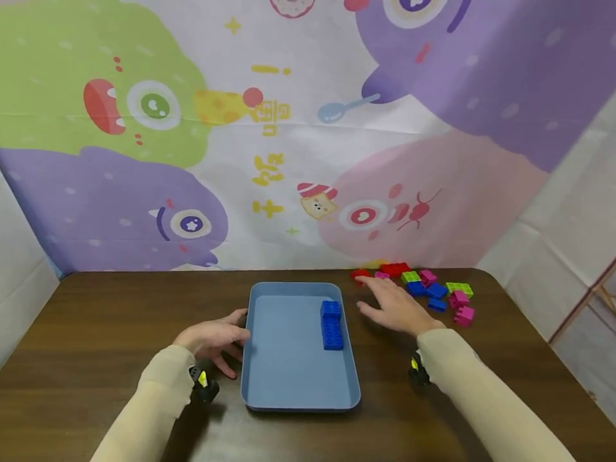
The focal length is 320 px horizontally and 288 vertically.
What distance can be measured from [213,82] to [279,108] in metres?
0.102

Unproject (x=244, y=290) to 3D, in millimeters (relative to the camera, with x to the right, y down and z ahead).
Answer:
(-141, 147, 709)

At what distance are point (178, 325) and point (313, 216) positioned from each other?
0.353 metres

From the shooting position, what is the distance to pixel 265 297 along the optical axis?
675 millimetres

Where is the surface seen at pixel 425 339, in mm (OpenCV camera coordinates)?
(176, 181, 506)

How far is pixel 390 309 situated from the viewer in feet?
1.885

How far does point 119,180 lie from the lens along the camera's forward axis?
1.790 feet

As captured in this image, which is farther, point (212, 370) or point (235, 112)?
point (212, 370)

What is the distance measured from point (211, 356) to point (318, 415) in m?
0.201

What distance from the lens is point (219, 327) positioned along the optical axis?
502 millimetres

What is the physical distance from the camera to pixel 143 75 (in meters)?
0.433

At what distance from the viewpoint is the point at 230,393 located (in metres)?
0.524

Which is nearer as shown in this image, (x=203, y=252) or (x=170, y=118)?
(x=170, y=118)

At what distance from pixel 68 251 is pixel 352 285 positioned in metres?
0.647

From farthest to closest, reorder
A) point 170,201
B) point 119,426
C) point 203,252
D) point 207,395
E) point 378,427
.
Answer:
point 203,252 → point 170,201 → point 378,427 → point 207,395 → point 119,426

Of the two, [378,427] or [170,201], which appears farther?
[170,201]

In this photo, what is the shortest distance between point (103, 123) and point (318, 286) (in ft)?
1.669

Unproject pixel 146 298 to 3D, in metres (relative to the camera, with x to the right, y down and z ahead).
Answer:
(-0.340, 0.158, 0.650)

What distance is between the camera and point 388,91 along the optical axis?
0.475 meters

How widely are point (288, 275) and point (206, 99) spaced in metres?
0.471

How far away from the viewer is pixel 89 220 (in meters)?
0.600

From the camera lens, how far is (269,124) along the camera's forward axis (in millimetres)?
497

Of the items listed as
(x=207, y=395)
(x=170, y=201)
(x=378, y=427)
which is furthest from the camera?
(x=170, y=201)
